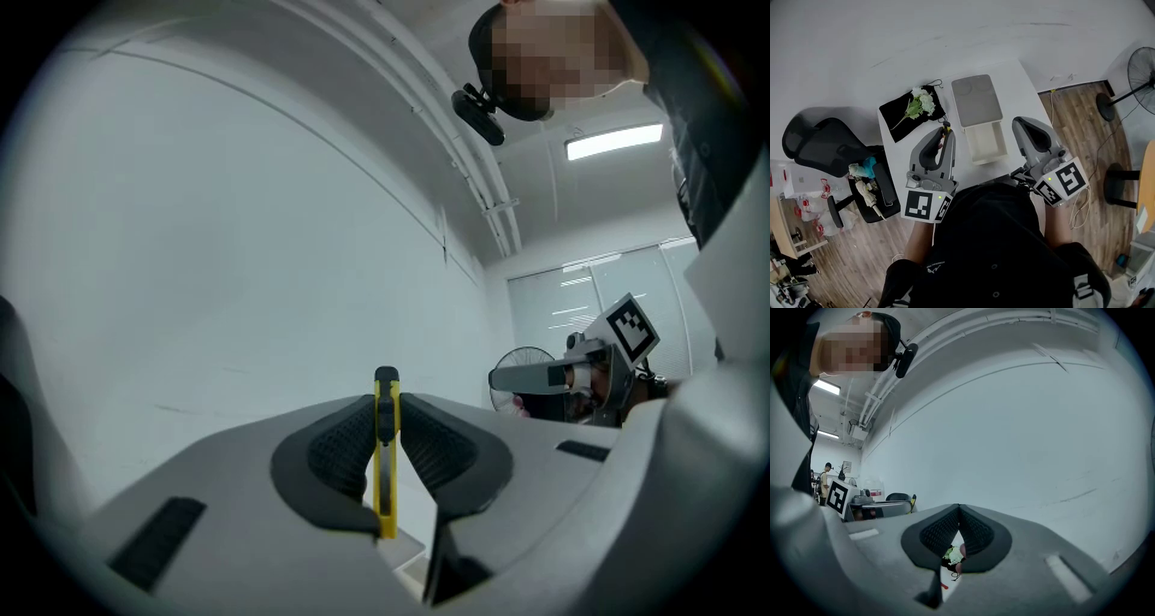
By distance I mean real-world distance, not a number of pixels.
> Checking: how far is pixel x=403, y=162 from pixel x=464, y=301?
About 124.5 cm
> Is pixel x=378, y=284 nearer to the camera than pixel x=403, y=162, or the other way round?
Pixel x=378, y=284
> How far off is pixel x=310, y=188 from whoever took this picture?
About 56.2 cm
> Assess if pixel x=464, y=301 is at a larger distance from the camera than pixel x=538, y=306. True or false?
False
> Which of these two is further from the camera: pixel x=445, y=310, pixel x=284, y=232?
Pixel x=445, y=310
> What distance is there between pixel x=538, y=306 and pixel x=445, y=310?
About 153.9 cm
